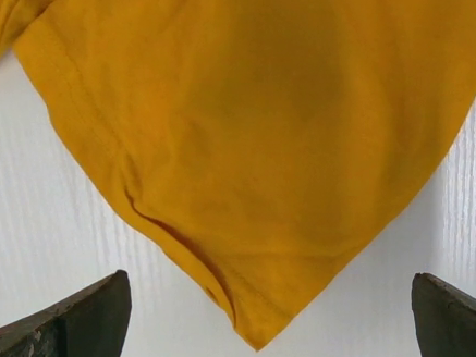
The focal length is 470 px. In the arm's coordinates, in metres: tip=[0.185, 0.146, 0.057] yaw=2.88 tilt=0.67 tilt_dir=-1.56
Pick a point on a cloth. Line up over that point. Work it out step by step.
Cloth: at (257, 79)
Going straight down, the gripper lands at: (295, 241)
Error right in the image ≈ -0.015 m
Error up in the image ≈ 0.063 m
Image right, in the arm's axes = (cos(yaw), sin(yaw)) = (cos(2.88), sin(2.88)) = (-0.966, 0.259)
Image up, in the arm's axes = (-sin(yaw), cos(yaw)) = (-0.259, -0.966)
Move = error right × image right + error up × image up = -0.015 × (-0.966, 0.259) + 0.063 × (-0.259, -0.966) = (-0.002, -0.065) m
Target = tip + move = (0.185, 0.146) + (-0.002, -0.065) = (0.183, 0.081) m
Distance to move = √((-0.002)² + (-0.065)²) = 0.065 m
Lined up before moving (within 0.02 m)? 0.065 ≥ 0.02, so no
